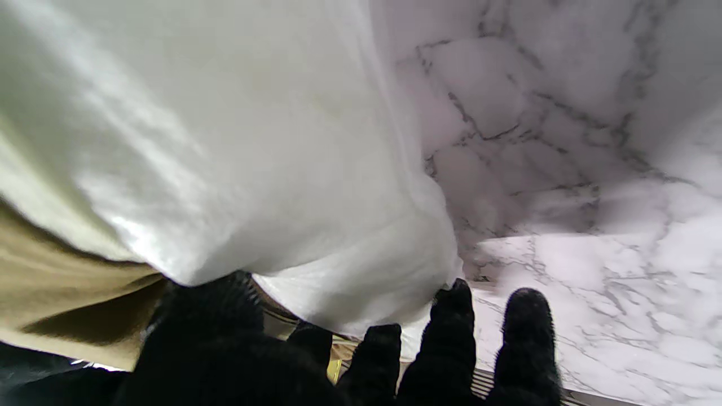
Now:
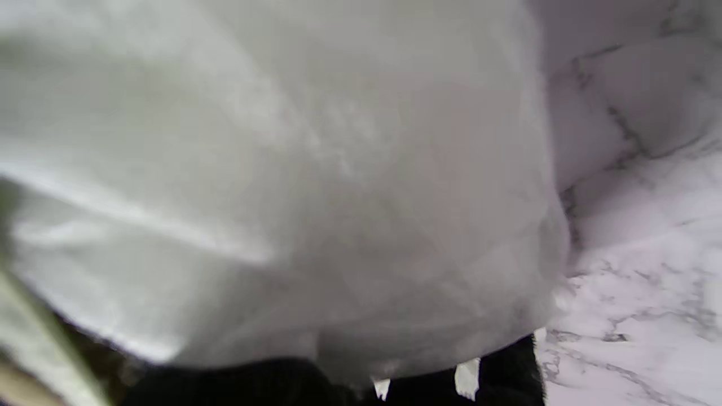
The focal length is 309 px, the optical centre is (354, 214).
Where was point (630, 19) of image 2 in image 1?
[454, 18]
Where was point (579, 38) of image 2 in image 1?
[417, 28]
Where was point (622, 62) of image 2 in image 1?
[453, 55]
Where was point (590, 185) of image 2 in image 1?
[445, 157]
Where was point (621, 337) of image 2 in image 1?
[485, 278]
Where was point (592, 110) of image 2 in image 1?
[437, 93]
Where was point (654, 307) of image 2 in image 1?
[503, 257]
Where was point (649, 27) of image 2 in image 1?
[469, 27]
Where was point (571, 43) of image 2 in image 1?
[412, 32]
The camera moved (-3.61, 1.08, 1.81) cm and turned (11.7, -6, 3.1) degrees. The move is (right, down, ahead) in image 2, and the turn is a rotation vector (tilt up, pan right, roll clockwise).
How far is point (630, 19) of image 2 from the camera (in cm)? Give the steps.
Match in image 1: (454, 18)
Lens distortion: small
With the camera's turn undone = (454, 18) rotated by (-11.7, 6, -3.1) degrees = (470, 87)
Shift in x = 470 − 630 = -160 px
Pixels from centre = 470 − 354 = 116 px
Depth = (focal length × move right − pixels from centre × move ahead) / shift = (309 × (-3.61) − 116 × 1.81) / (-160) = (-1115.49 − 209.96) / (-160) = -1325.45 / (-160) = 8.3 cm
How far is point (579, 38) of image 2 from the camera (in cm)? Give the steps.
Match in image 1: (417, 28)
Lens distortion: small
With the camera's turn undone = (417, 28) rotated by (-11.7, 6, -3.1) degrees = (436, 99)
Shift in x = 436 − 579 = -143 px
Pixels from centre = 436 − 354 = 82 px
Depth = (focal length × move right − pixels from centre × move ahead) / shift = (309 × (-3.61) − 82 × 1.81) / (-143) = (-1115.49 − 148.42) / (-143) = -1263.91 / (-143) = 8.8 cm
